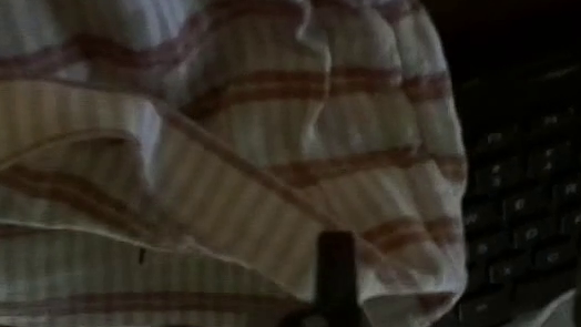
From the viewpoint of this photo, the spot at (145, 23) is 0.218 metres away.
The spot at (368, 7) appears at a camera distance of 0.230 metres.
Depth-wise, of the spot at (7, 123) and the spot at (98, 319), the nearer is the spot at (7, 123).
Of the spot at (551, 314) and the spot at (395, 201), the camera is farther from the spot at (551, 314).
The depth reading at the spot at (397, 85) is 0.240 metres.
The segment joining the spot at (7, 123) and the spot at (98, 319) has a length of 0.087 metres.
